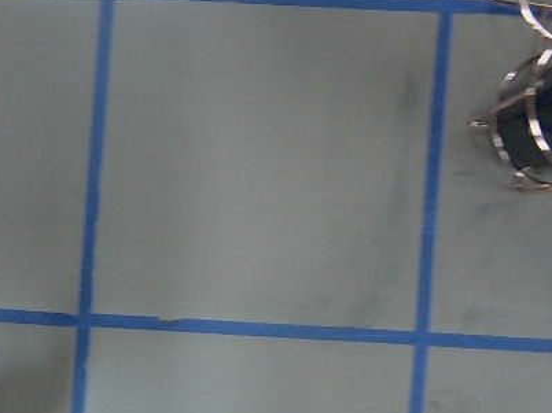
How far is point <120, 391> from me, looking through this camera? Approx. 45.2 centimetres
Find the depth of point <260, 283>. Approx. 45.6 centimetres
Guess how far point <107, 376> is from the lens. Approx. 45.3 centimetres
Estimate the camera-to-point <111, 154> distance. Approx. 45.9 centimetres
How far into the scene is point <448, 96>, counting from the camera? Approx. 46.1 centimetres
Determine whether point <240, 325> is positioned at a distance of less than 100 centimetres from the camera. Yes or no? Yes
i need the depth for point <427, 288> Approx. 45.6 centimetres
